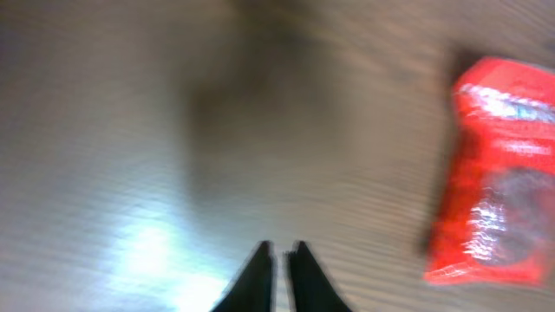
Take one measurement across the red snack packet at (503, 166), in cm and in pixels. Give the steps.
Real size ~ 16.5 cm
Edge pixels: (485, 280), (520, 63)
Size in pixels = sqrt((520 - 485)**2 + (280 - 63)**2) = 220 px
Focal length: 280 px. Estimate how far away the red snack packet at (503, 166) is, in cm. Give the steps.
Distance from the camera = focal length * real size / size in pixels = 280 * 16.5 / 220 = 21.0 cm
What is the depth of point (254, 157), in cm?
18.1
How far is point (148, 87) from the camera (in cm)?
16.3
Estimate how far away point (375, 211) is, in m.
0.206
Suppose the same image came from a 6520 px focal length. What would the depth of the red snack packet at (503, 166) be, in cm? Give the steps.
Distance from the camera = focal length * real size / size in pixels = 6520 * 16.5 / 220 = 489.0 cm
